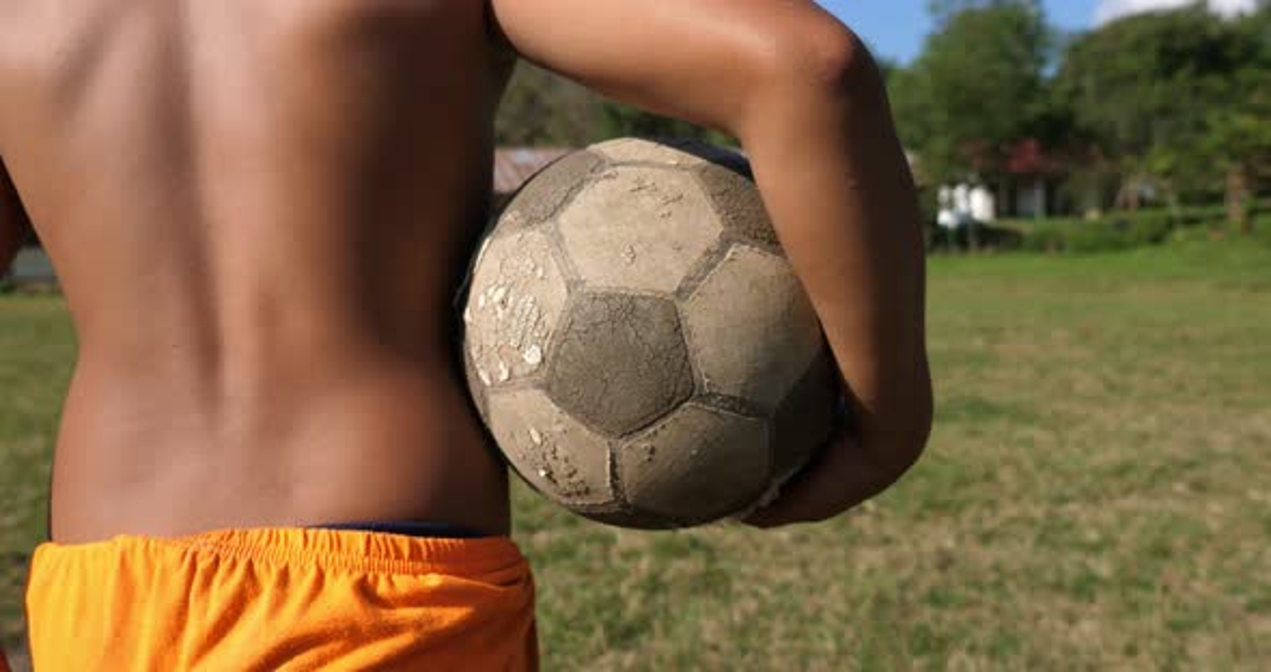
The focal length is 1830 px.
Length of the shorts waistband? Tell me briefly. close to 10.0 in
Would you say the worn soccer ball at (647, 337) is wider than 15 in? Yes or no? No
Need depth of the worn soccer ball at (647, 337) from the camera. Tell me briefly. The worn soccer ball at (647, 337) sits about 40.5 in away.
